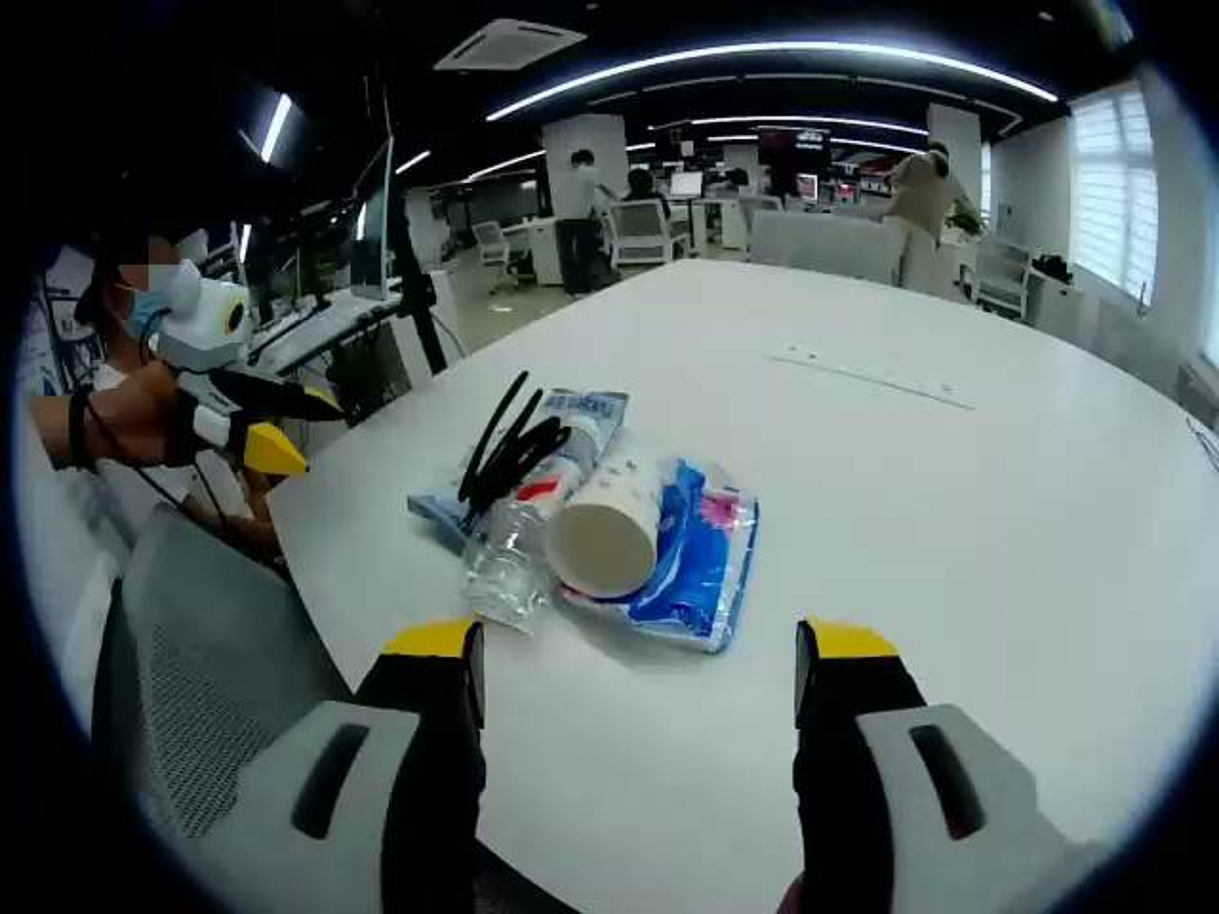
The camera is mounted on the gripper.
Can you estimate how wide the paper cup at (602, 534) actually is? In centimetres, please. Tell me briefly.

The paper cup at (602, 534) has a width of 6 cm.

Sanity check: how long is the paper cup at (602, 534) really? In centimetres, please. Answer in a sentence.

In the real world, the longest dimension of the paper cup at (602, 534) is about 9 cm.

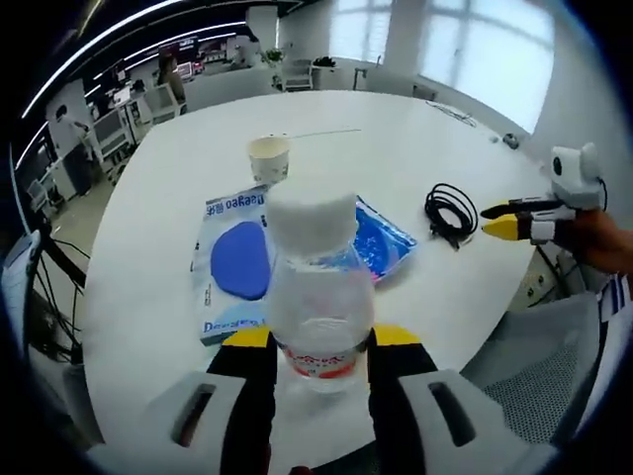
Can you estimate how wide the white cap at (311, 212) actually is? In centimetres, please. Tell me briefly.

The white cap at (311, 212) has a width of 3 cm.

